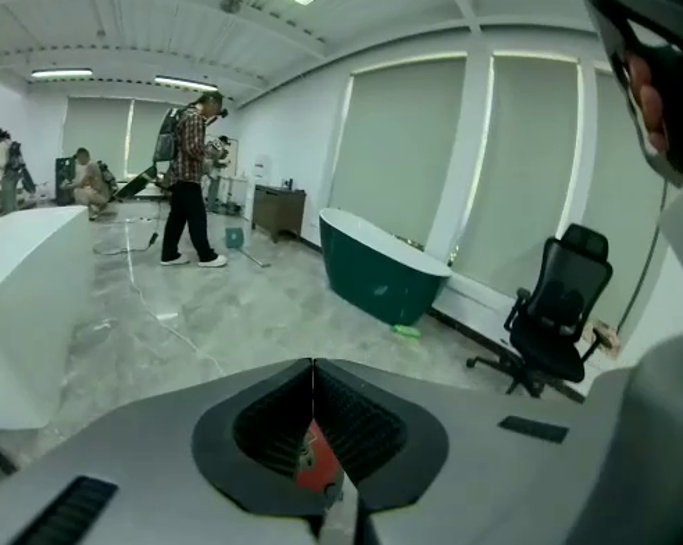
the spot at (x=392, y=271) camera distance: 1.49 m
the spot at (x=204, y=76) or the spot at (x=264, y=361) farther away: the spot at (x=204, y=76)
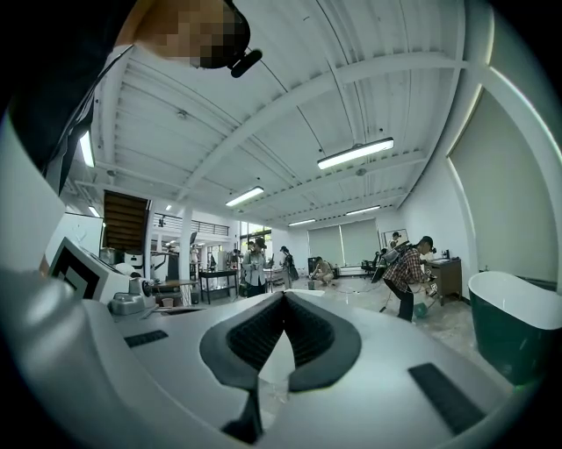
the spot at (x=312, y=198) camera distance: 4.06 m
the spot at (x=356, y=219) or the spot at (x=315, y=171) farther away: the spot at (x=356, y=219)
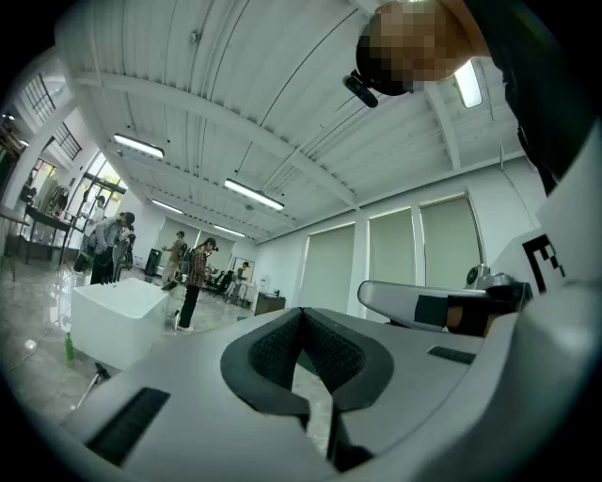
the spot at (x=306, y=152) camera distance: 1.87 m
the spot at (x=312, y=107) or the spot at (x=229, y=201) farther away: the spot at (x=229, y=201)
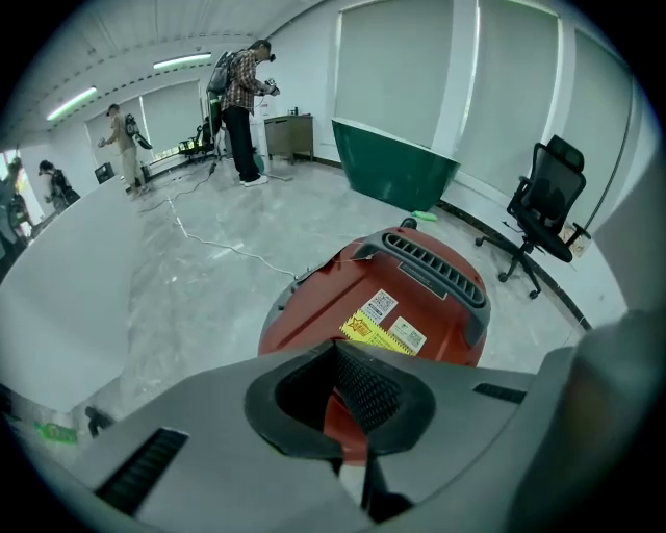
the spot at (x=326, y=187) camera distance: 1.56 m
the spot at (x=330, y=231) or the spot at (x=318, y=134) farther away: the spot at (x=318, y=134)
